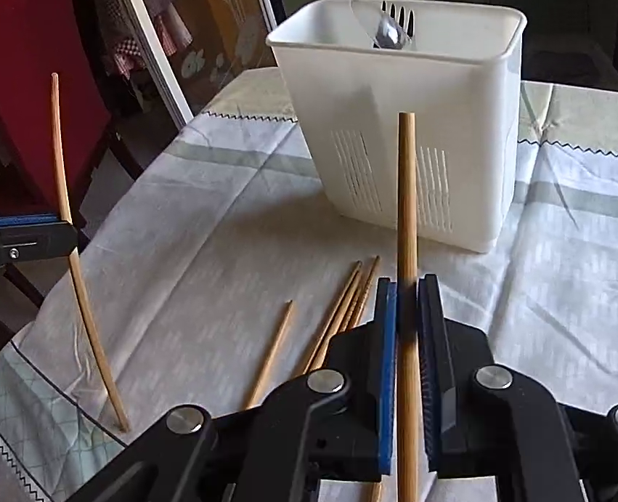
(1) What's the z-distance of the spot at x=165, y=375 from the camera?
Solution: 31.3 centimeters
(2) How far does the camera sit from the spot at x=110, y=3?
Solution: 99.7 centimeters
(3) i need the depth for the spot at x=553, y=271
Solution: 26.7 centimeters
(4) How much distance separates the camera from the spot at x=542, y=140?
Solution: 33.9 centimeters
